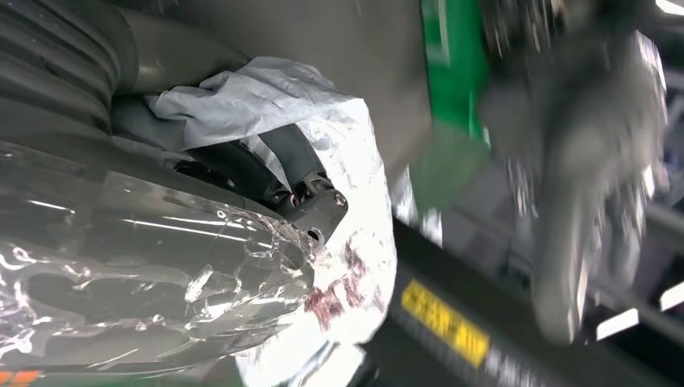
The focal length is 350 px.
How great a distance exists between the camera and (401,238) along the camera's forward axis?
1.353 ft
